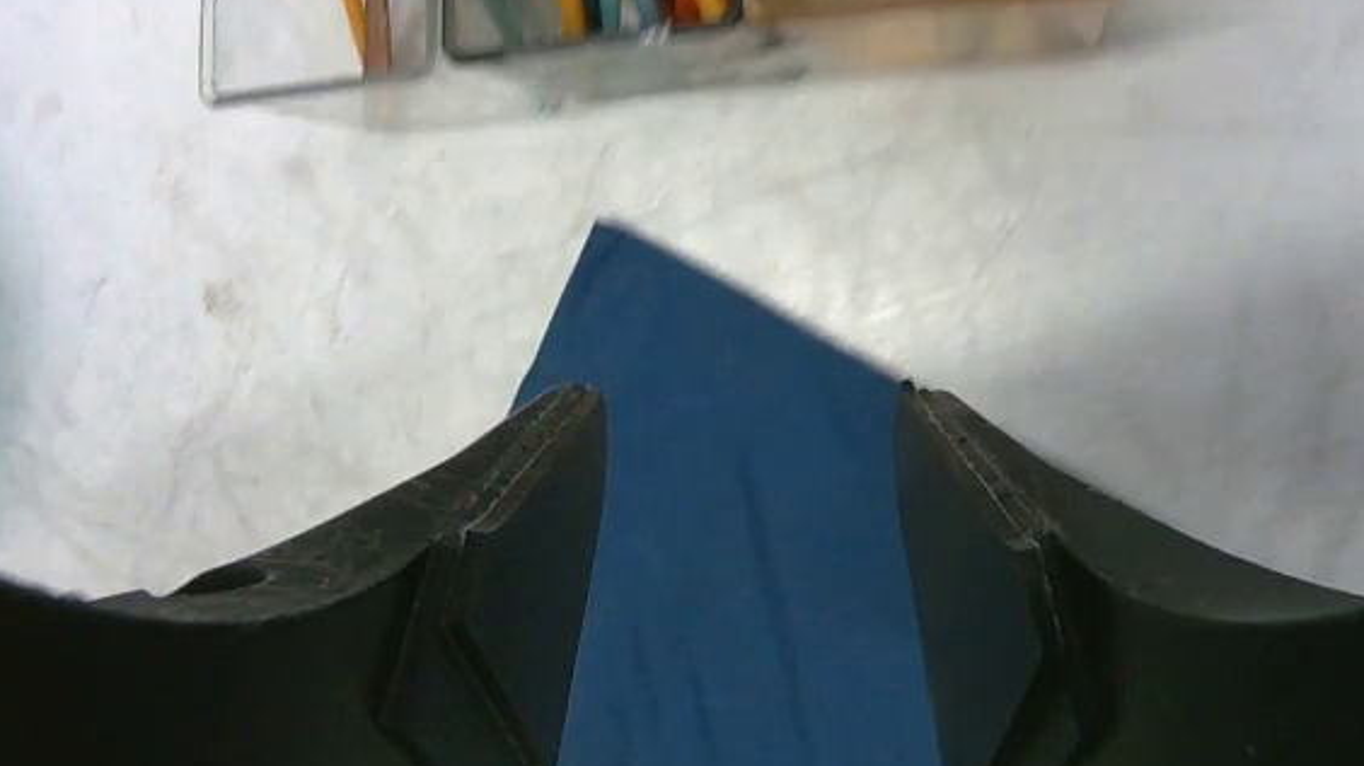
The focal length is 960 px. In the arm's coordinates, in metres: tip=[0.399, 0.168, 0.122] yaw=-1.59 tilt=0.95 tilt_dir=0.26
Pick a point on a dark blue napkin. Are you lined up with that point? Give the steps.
Dark blue napkin: pixel (750, 714)
Where the gripper would land if it went straight down: (894, 354)
Offset right in the picture ≈ -0.040 m
Offset up in the picture ≈ -0.103 m
Picture right, in the arm's axes = (cos(yaw), sin(yaw)) = (cos(-1.59), sin(-1.59)) = (-0.019, -1.000)
Picture up, in the arm's axes = (-sin(yaw), cos(yaw)) = (1.000, -0.019)
Move = offset right × picture right + offset up × picture up = -0.040 × (-0.019, -1.000) + (-0.103) × (1.000, -0.019) = (-0.102, 0.042) m
New position = tip + move = (0.399, 0.168) + (-0.102, 0.042) = (0.297, 0.210) m
Length of the move = √((-0.102)² + 0.042²) = 0.110 m
Lined up (within 0.02 m)? 0.110 ≥ 0.02, so no
